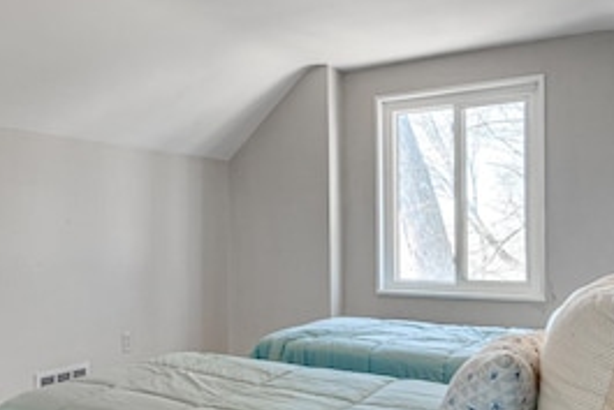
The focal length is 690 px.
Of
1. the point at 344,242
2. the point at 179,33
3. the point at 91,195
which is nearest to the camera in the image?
the point at 179,33

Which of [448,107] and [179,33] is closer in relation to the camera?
[179,33]

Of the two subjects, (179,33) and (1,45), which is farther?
(179,33)

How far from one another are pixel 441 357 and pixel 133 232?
7.40 ft

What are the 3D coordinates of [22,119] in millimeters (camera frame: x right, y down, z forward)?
(-1572, -477, 3606)

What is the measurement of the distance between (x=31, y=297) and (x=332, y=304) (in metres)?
2.03

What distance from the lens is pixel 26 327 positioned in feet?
12.2

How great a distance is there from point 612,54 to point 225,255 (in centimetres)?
274

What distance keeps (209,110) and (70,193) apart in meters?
1.09

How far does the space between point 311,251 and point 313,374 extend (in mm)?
2407

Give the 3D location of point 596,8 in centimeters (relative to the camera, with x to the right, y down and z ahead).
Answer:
(136, -97, 385)

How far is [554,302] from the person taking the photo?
176 inches

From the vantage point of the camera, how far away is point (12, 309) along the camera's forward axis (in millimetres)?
3628

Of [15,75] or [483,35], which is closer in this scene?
[15,75]

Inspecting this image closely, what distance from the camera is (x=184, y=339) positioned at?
492cm

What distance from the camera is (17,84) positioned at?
3294mm

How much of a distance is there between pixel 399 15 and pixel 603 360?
2.56 metres

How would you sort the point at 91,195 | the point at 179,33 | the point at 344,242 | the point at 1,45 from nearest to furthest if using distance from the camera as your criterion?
the point at 1,45, the point at 179,33, the point at 91,195, the point at 344,242

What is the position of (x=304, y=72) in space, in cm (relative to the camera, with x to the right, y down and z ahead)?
(-5, -89, 483)

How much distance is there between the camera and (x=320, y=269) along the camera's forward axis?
4827 millimetres

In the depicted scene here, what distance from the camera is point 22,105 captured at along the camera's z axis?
349cm

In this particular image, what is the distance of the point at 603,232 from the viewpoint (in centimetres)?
440

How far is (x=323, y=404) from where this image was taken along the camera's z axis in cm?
209
